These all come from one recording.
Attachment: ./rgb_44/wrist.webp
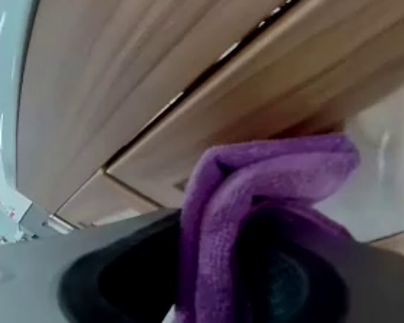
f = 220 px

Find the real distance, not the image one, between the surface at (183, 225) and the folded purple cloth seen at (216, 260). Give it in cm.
2.1 cm
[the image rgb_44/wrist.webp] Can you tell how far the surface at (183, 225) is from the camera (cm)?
10.1 cm
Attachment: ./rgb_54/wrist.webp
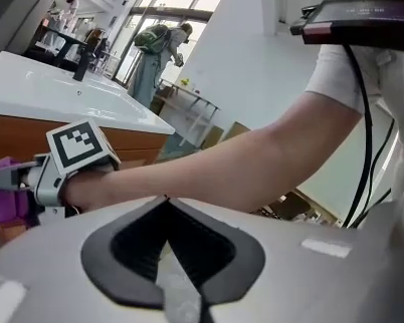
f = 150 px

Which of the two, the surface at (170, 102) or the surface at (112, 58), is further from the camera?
the surface at (112, 58)
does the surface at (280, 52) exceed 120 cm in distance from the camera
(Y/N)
Y
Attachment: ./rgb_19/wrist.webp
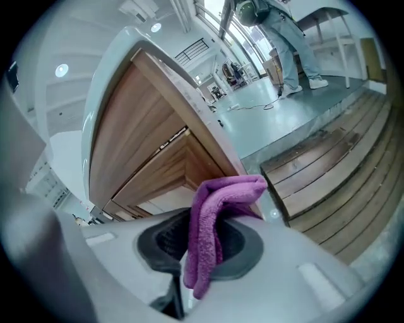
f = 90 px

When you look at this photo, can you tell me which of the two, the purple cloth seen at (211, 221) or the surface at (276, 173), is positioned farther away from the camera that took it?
the surface at (276, 173)
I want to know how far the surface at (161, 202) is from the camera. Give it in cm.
16.5 cm
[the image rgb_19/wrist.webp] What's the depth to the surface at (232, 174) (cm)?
10.6 cm
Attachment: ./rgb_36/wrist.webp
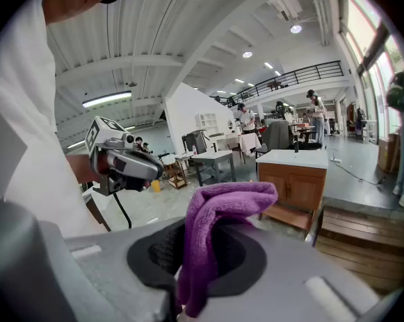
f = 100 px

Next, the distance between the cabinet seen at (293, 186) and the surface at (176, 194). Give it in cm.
224.7 cm
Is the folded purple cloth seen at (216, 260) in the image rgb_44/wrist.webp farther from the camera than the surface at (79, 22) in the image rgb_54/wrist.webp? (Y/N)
N
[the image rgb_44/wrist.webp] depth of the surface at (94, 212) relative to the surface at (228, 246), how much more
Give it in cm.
16.3 cm
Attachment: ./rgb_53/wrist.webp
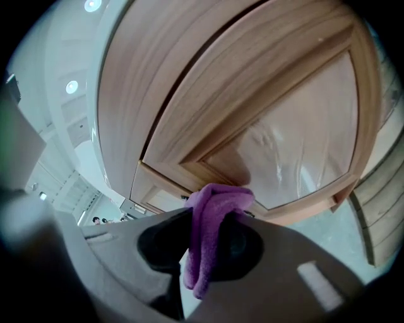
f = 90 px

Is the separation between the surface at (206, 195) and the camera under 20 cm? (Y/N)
Y
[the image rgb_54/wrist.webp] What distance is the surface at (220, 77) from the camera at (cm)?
263.3 cm
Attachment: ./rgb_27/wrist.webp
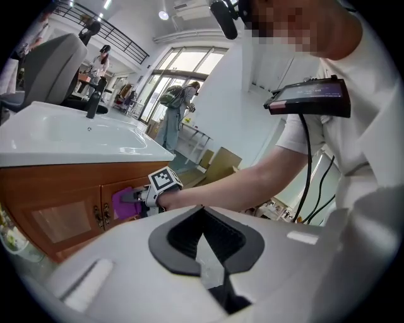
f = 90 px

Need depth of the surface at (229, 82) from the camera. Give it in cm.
241.9 cm
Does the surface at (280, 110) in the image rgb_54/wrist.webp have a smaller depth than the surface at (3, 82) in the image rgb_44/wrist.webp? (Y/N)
N
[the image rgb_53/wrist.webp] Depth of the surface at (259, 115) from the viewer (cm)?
6.2 cm
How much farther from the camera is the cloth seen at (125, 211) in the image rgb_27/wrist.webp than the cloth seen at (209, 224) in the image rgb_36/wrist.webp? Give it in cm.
15.0 cm
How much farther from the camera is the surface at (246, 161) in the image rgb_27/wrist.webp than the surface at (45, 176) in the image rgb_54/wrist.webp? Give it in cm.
229.6 cm
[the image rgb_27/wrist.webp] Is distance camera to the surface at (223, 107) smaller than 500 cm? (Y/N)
Y
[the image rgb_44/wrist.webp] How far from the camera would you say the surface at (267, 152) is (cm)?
10.0 cm
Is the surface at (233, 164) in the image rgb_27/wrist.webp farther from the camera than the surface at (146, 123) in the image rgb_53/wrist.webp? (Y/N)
Y
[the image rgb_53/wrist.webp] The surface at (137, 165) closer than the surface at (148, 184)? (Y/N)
Y
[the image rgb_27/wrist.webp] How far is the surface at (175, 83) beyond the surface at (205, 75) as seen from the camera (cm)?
50.9 cm
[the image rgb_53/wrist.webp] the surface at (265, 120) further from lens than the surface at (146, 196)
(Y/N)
N
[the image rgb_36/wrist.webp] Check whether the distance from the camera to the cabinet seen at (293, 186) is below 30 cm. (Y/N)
N
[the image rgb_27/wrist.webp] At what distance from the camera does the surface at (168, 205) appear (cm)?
24.2 cm
